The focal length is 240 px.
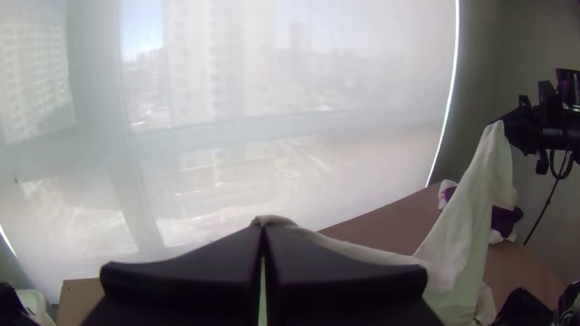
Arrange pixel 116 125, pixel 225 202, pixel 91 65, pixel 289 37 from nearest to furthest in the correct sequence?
pixel 91 65 < pixel 116 125 < pixel 289 37 < pixel 225 202

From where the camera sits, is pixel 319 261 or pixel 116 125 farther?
pixel 116 125

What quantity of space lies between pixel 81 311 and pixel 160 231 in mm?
366

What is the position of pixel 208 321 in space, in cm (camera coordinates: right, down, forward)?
(-1.4, 2.9, 3.5)

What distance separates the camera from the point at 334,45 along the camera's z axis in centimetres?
60.8

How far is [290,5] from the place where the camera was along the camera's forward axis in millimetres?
510

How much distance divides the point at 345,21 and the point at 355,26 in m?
0.041

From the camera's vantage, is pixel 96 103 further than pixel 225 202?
No

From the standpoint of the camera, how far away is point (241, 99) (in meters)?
0.567

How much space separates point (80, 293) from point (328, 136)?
0.791 m

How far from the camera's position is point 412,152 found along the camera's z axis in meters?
0.968

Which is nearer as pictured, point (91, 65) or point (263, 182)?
point (91, 65)

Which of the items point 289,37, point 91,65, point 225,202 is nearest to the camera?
point 91,65

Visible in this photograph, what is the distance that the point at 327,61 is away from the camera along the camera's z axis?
622 millimetres

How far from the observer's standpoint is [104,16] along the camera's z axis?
32.7cm

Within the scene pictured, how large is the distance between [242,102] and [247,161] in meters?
0.171

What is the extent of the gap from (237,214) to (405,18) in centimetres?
89.4

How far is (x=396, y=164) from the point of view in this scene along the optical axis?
946 millimetres

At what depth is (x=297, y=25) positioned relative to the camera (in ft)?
1.778

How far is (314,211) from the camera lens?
0.847m

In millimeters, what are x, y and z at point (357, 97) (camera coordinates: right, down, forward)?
(218, -208, 718)

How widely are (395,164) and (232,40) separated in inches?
30.85

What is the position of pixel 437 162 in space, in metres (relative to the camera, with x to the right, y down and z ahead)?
(0.790, -0.006, 1.100)
